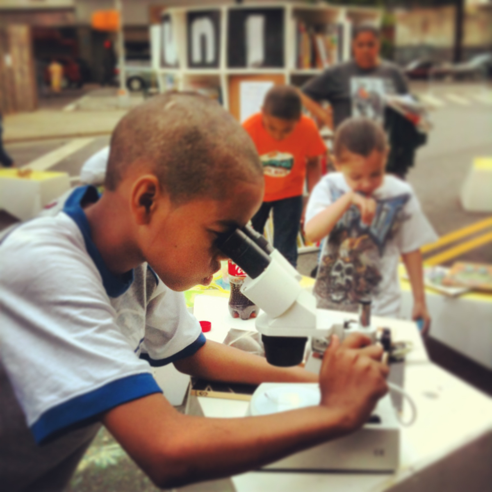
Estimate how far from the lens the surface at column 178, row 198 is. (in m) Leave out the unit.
1.23
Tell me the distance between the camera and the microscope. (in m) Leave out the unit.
1.25
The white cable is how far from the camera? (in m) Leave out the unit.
1.23
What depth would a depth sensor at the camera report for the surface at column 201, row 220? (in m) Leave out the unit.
1.24
